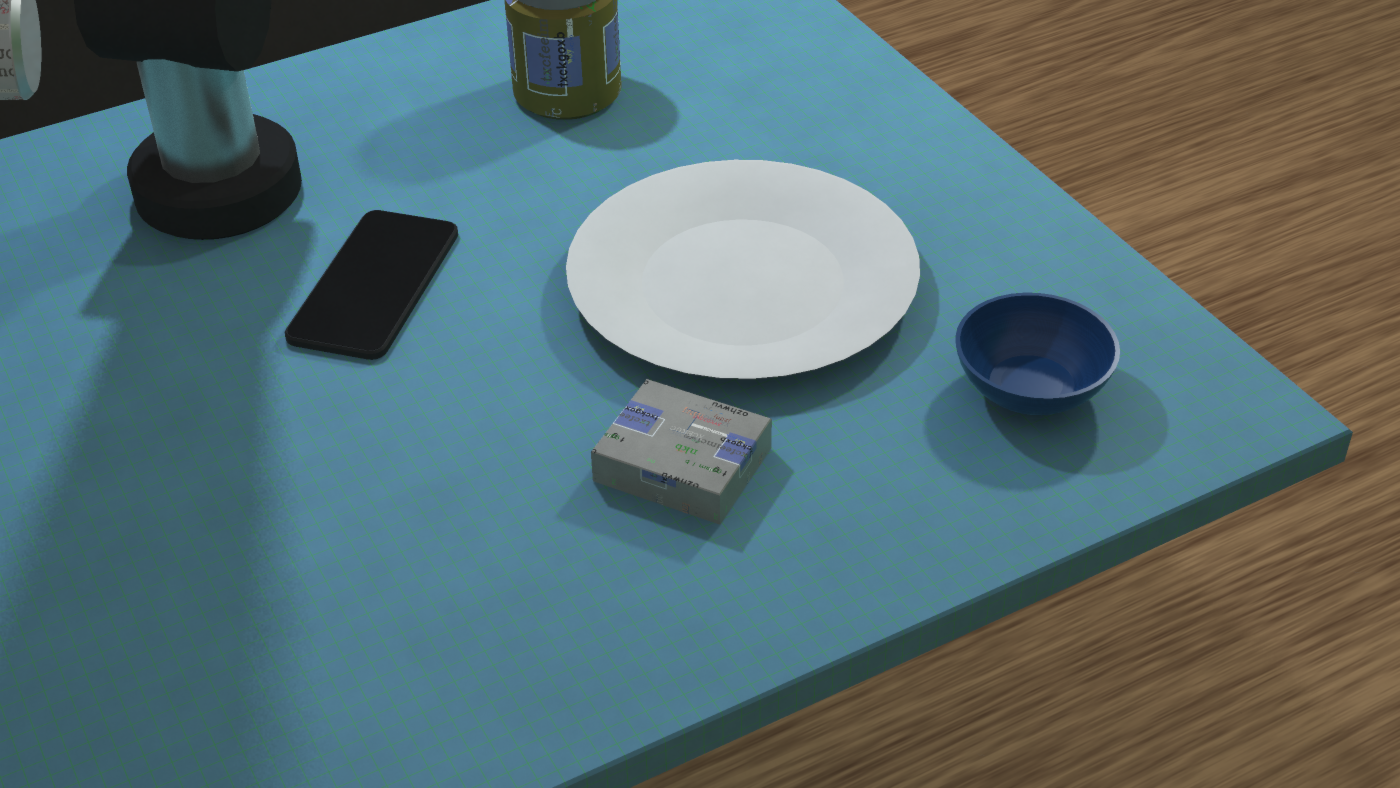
(1) Please report the distance between the lens and the spot at (741, 259). [centimeters] Leave out the unit.
Solution: 135
(2) Looking at this photo, what's the depth of the phone at (372, 285) in centimeters? Leave out the unit.
Solution: 132
(3) Tell me the distance from the viewpoint to the bowl at (1036, 352). [centimeters] Leave out the unit.
Solution: 127
(4) Less than 77 cm from the camera: is that where the plate at (743, 269) is?
Solution: no
(5) Is the separation between the box at (682, 451) and the camera under 200 cm?
Solution: yes
(6) please estimate depth for the spot at (1256, 63)
[centimeters] Leave out the unit.
Solution: 283
(7) Estimate the distance that separates the phone at (372, 285) and the box at (682, 451). [centimeters] Leave out the unit.
Solution: 29
(8) From this vantage point, how far off is the spot at (638, 396) in centimeters? Leave out the unit.
Solution: 121
